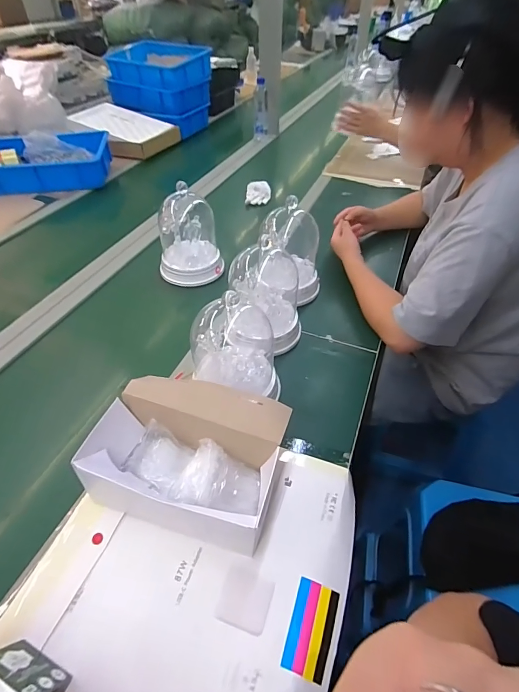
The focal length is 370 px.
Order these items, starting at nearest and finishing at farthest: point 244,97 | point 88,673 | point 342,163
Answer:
1. point 88,673
2. point 342,163
3. point 244,97

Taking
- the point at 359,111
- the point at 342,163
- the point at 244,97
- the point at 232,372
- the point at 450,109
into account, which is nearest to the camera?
the point at 232,372

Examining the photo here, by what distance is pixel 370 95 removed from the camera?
132.5cm

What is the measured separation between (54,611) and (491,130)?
953mm

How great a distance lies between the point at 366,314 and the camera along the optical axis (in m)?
0.778

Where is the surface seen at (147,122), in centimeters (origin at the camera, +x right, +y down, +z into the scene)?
(-50.4, -100.2, 169.4)

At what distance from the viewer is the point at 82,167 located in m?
1.235

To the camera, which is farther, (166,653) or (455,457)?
(455,457)

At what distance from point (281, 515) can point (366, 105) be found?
4.646 feet

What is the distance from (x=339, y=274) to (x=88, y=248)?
0.956 metres

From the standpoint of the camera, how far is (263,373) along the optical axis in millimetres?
610

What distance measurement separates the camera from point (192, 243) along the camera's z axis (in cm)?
89.6

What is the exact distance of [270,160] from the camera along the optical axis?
1.547 m

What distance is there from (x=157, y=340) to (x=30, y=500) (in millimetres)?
495

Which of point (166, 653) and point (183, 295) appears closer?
point (166, 653)

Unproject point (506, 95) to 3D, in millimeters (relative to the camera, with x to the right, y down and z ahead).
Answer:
(404, -408, 624)

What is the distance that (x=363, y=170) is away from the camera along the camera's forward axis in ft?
4.643

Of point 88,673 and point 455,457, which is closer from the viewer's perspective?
point 88,673

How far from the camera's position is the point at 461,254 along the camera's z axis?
2.055 feet

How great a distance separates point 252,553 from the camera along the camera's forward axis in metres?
0.455

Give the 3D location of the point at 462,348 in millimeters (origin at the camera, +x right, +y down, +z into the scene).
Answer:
(423, 8, 778)

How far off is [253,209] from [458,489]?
3.159 ft

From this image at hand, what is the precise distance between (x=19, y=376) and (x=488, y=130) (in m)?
0.991
